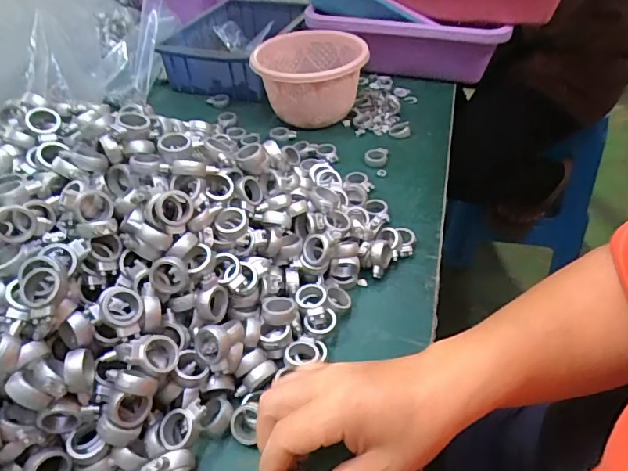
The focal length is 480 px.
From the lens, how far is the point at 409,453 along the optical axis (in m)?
0.258

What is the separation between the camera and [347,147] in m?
0.587

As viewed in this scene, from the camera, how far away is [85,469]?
30.3cm

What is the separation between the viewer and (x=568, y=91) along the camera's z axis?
2.915 ft

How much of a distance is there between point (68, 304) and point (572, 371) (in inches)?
12.98

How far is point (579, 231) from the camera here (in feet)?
4.054

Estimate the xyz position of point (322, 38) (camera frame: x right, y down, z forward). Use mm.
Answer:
(12, -260, 631)

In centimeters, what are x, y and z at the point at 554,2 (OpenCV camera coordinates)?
(28.5, -27.5, 55.6)

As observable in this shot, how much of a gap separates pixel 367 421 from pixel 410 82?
21.52 inches

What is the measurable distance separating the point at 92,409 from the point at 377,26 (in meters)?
0.563

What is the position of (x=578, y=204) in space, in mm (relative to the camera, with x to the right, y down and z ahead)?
(659, -77, 1169)

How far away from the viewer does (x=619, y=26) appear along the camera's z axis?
2.648 ft

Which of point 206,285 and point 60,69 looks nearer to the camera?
point 206,285

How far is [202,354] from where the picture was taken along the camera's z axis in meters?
0.335

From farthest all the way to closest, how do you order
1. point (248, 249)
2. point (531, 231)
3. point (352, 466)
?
point (531, 231), point (248, 249), point (352, 466)

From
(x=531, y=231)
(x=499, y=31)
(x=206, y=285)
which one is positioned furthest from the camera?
(x=531, y=231)

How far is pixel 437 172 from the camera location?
1.802 ft

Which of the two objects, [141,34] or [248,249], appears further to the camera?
[141,34]

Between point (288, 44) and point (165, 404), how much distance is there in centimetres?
48.3

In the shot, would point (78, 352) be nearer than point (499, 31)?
Yes

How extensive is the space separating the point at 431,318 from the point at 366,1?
46.2 centimetres

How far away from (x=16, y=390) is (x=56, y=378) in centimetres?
2.1

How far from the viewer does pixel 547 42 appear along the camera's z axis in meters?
0.829
